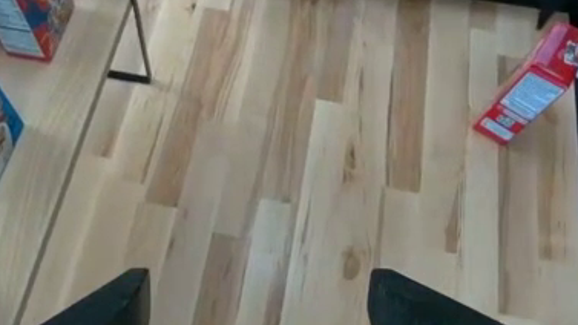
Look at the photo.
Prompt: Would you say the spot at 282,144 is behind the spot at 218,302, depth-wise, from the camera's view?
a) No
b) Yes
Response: b

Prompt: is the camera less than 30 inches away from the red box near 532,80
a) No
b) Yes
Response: b

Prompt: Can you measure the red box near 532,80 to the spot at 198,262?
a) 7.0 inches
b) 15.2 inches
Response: b

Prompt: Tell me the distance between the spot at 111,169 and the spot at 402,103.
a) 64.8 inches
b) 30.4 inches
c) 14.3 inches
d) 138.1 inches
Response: c

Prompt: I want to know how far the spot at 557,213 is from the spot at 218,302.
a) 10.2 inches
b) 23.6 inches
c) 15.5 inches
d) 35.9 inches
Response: c

